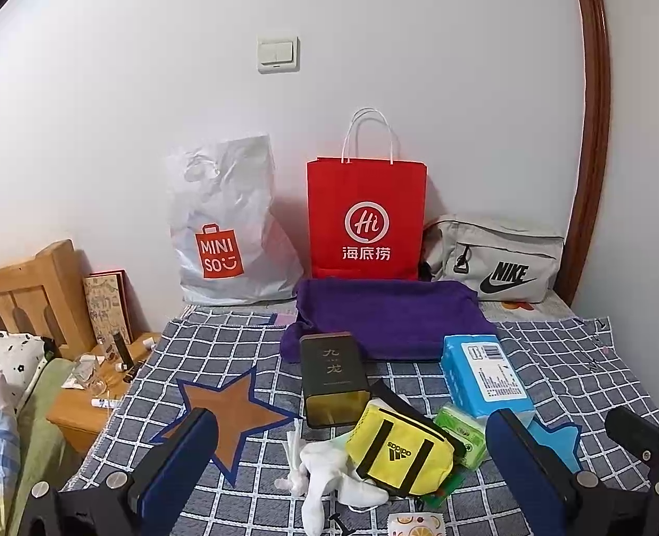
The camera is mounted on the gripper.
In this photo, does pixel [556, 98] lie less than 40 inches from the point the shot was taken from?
yep
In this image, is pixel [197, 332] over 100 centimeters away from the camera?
nope
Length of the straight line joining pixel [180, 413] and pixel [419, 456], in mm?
320 millimeters
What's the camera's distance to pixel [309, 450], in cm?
31.2 centimeters
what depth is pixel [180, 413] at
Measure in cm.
37.8 centimeters
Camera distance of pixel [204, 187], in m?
0.518 meters
